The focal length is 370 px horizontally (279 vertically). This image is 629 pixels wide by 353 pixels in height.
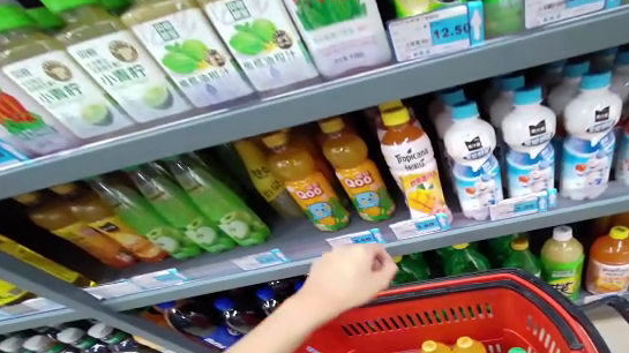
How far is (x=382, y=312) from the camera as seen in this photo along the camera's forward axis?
0.589 metres

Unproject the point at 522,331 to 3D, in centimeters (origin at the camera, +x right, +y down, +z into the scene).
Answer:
(34.6, 33.5, 50.8)

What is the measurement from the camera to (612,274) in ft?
1.835

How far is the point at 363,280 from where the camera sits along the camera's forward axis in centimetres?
35.8

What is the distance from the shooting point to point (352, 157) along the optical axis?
0.534 m

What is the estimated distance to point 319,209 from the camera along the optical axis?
1.893ft

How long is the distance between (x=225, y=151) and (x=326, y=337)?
487 millimetres

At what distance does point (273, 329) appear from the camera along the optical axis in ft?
1.024

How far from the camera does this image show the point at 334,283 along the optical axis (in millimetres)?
352

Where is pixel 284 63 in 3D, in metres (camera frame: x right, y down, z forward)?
(-0.020, -0.124, 0.400)

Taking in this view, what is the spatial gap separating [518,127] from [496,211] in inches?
5.60

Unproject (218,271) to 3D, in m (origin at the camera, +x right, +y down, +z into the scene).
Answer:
(-0.158, 0.205, 0.626)

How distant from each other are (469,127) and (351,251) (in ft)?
0.757

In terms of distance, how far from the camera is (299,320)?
0.315m

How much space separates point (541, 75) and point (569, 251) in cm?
36.0

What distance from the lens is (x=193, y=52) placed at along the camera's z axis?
1.331 feet
